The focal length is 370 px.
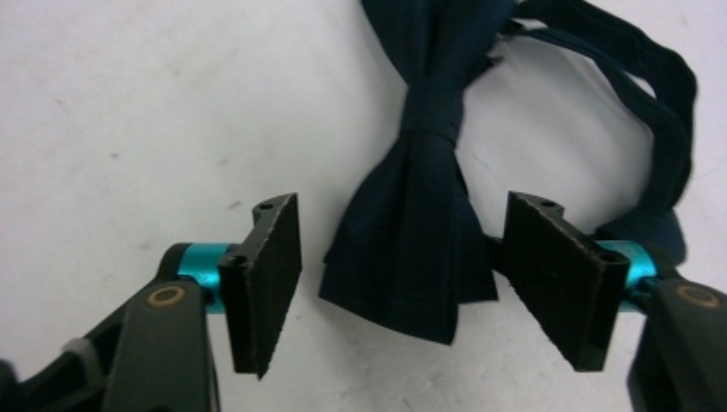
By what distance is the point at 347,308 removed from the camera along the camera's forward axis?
0.306 feet

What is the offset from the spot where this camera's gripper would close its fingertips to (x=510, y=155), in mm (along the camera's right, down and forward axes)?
(39, -23, 9)

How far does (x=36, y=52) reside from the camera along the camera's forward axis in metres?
0.127

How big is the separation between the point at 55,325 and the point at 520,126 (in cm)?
16.8

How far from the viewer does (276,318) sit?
0.259 feet

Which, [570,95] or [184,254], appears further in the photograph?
[570,95]

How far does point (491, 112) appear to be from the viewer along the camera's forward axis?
0.122 m

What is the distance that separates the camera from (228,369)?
10.8cm

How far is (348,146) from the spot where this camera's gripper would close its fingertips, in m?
0.031

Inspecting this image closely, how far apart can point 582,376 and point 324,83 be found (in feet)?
0.414

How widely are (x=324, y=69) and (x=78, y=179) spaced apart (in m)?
0.091

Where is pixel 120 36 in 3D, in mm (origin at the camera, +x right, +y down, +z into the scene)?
(-83, -57, 126)

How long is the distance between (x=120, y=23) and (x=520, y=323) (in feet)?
0.548

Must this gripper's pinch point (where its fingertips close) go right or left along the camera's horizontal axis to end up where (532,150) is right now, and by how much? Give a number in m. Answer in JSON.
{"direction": "right", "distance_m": 0.046}

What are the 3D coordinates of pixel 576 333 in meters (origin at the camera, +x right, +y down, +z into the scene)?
(0.039, 0.023, 0.067)

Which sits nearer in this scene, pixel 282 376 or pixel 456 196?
pixel 456 196

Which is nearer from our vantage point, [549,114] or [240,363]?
[240,363]

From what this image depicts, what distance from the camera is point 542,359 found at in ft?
0.389

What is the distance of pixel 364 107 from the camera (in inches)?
4.85

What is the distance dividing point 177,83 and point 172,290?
87 millimetres

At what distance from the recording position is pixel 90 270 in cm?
12.4

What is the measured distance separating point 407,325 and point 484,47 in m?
0.067

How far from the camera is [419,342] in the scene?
0.394 feet

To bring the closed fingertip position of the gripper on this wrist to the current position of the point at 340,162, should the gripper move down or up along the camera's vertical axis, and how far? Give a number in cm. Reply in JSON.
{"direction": "up", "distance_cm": 2.1}

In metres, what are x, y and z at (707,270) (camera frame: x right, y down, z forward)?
(0.109, 0.021, 0.118)
